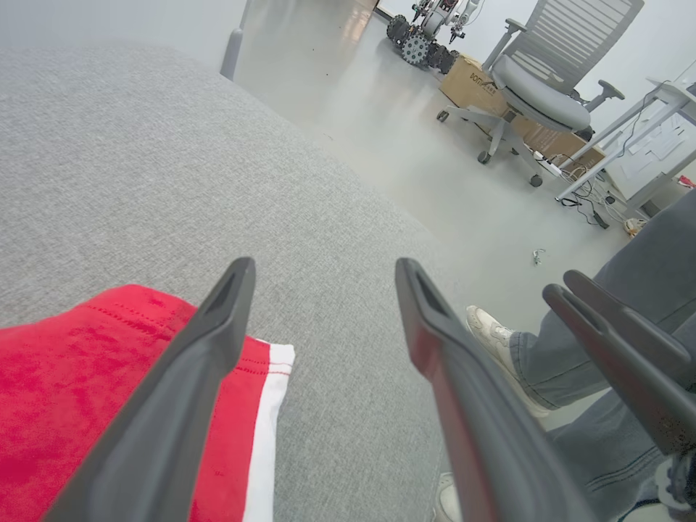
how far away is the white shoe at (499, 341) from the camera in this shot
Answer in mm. 859 mm
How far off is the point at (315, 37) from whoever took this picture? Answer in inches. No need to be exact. 83 in
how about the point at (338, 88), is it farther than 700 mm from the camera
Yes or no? yes
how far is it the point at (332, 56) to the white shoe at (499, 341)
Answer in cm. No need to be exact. 182 cm
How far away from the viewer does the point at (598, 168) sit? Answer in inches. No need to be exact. 80 in
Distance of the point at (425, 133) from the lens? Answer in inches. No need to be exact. 73 in
